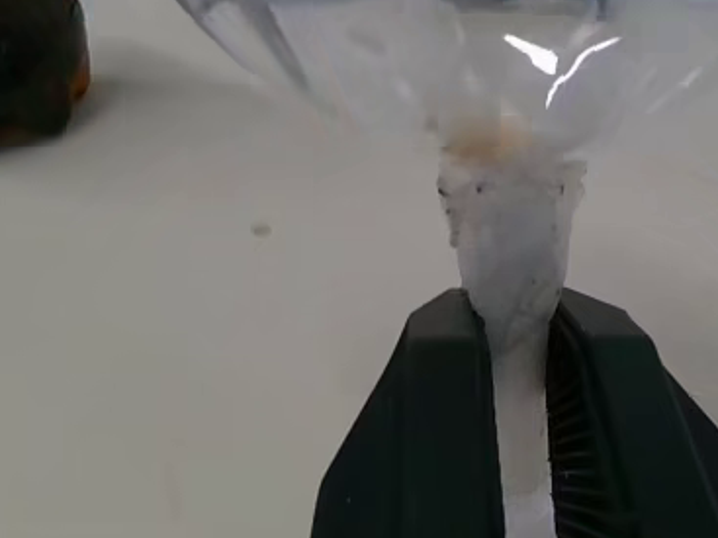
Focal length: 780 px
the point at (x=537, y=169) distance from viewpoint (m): 0.085
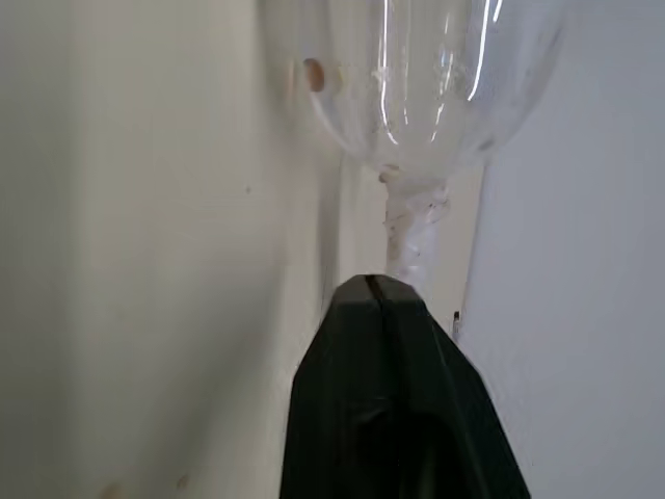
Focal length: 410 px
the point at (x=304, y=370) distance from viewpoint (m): 0.068
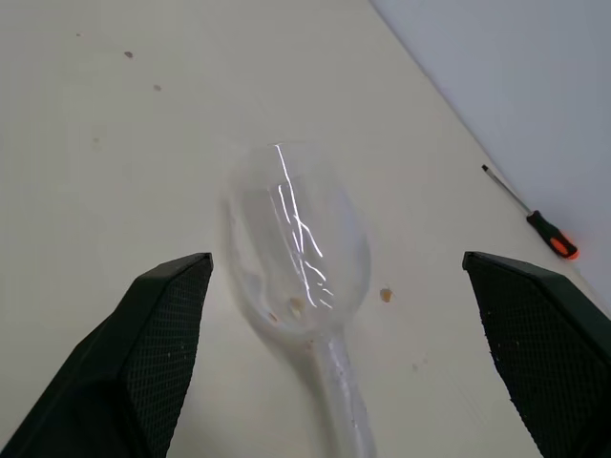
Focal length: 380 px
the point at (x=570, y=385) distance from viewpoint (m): 0.064
